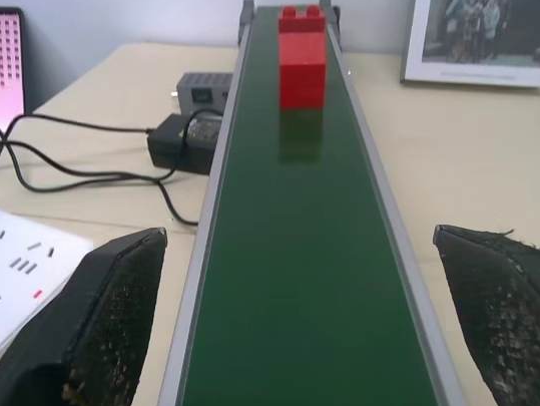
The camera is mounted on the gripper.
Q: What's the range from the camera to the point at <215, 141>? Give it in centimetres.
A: Approximately 35 centimetres.
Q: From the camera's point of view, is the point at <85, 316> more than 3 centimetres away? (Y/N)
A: Y.
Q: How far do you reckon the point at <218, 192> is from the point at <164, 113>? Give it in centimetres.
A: Approximately 28 centimetres.
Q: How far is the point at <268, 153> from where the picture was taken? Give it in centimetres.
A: Approximately 25 centimetres.
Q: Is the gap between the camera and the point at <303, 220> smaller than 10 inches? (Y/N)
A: Y.
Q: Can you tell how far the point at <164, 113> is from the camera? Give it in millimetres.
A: Approximately 468 millimetres.
